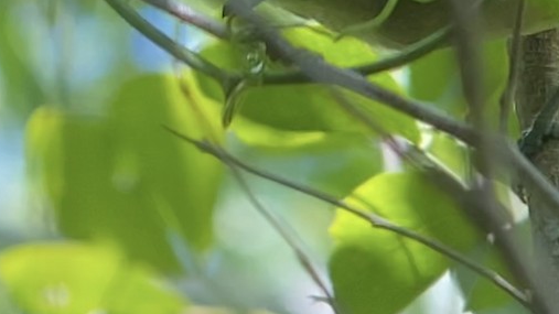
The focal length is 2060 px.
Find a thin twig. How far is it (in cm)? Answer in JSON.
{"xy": [359, 215], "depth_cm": 39.0}
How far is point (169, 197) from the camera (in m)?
0.491
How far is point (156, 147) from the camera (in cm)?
48.6
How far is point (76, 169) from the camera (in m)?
0.494
